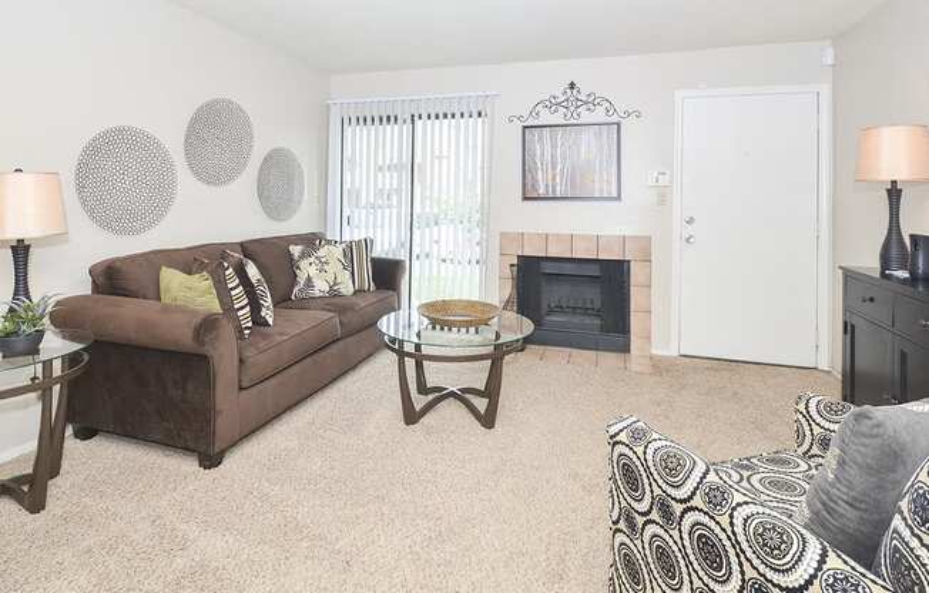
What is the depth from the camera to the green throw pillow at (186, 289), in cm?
265.2
